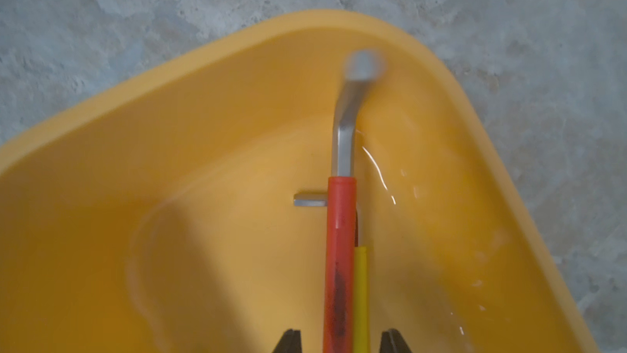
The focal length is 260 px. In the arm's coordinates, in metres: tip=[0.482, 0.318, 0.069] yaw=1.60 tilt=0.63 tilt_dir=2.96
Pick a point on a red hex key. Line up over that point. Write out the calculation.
Red hex key: at (340, 247)
Going straight down, the gripper lands at: (336, 318)
Offset right in the picture ~ 0.002 m
Offset up in the picture ~ 0.029 m
Picture right, in the arm's axes = (cos(yaw), sin(yaw)) = (cos(1.60), sin(1.60)) = (-0.029, 1.000)
Picture up, in the arm's axes = (-sin(yaw), cos(yaw)) = (-1.000, -0.029)
Move = offset right * picture right + offset up * picture up = 0.002 * (-0.029, 1.000) + 0.029 * (-1.000, -0.029) = (-0.029, 0.001) m
New position = tip + move = (0.482, 0.318) + (-0.029, 0.001) = (0.453, 0.319) m
Length of the move = sqrt((-0.029)**2 + 0.001**2) = 0.029 m
Lined up before the move (within 0.02 m)? 0.029 >= 0.02, so no
